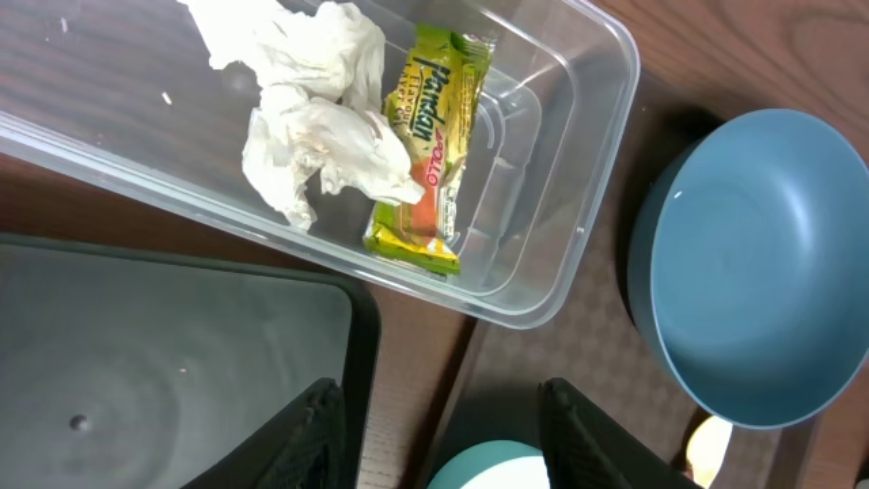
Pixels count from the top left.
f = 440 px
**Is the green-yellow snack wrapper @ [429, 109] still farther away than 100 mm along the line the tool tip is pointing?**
Yes

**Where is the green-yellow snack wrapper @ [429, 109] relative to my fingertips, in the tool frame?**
Left by 4 mm / up by 34 mm / forward by 169 mm

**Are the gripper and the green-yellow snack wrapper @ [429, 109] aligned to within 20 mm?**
No

